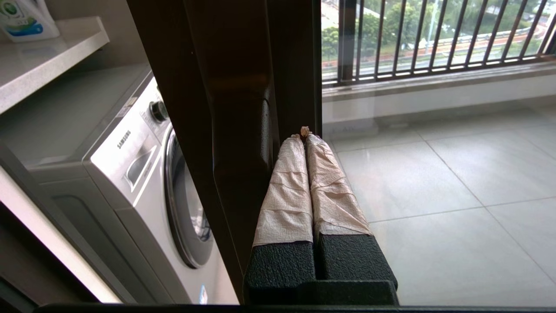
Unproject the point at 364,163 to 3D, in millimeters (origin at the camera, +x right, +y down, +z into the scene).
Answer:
(509, 15, 1704)

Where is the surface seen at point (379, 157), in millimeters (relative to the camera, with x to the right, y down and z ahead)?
(613, -25, 1740)

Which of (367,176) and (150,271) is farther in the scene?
(367,176)

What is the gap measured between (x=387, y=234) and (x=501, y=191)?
697 millimetres

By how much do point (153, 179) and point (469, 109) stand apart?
210.3 cm

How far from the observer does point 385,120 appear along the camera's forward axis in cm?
199.7

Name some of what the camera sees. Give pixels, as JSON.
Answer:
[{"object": "black bar handle", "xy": [265, 138]}]

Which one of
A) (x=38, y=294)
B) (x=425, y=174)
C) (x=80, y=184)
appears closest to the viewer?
(x=38, y=294)

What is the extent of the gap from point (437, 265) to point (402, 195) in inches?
15.86

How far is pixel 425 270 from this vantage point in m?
1.18

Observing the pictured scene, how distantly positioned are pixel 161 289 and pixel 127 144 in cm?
41.8

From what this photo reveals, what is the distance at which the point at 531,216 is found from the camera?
4.423 ft

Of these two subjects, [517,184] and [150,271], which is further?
[517,184]

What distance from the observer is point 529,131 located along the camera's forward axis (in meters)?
1.81

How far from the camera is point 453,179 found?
5.115 feet

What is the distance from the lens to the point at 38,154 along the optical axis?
54.7 centimetres

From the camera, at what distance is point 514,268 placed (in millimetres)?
1162

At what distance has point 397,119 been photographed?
2000mm
